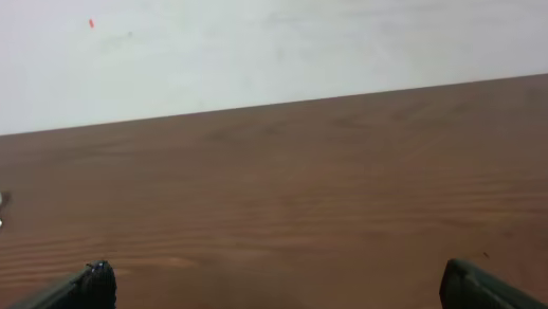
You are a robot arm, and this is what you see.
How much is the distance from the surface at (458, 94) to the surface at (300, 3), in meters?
About 0.313 m, straight-line.

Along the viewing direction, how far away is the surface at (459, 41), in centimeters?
I'd estimate 60.3 cm.

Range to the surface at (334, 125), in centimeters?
Roughly 53.2 cm.

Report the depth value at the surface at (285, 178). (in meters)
It's roughly 0.422 m from the lens.

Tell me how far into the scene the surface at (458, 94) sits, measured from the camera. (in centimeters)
Somewhere near 59.5 cm.

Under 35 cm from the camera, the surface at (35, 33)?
No

